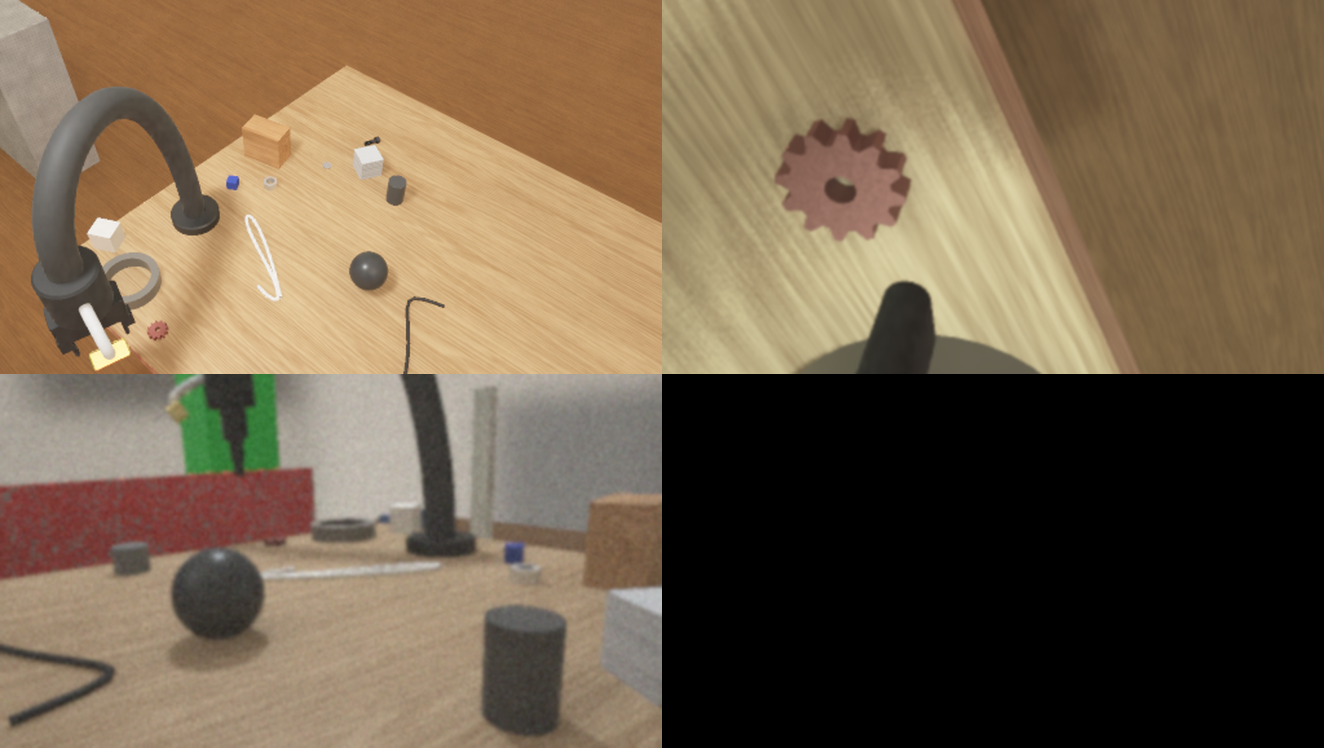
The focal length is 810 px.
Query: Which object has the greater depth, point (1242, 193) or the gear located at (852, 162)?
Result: Point (1242, 193).
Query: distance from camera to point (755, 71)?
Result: 20.8 cm.
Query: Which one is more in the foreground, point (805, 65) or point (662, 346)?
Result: Point (805, 65).
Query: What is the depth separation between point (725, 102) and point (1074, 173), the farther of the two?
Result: 88.5 cm.
